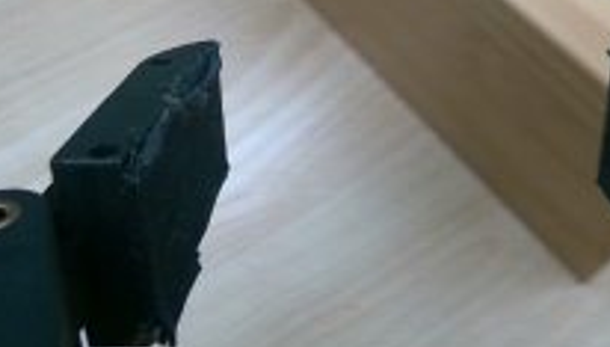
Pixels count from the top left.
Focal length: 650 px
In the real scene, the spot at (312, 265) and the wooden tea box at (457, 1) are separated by 99 millimeters, point to point.
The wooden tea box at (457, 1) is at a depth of 178 millimeters.
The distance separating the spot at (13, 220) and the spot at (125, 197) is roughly 12 millimeters.
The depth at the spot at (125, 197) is 76 millimeters.
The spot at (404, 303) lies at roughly 213 millimeters from the camera.
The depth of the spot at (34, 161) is 241 millimeters.
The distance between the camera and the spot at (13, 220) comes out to 75 millimeters.
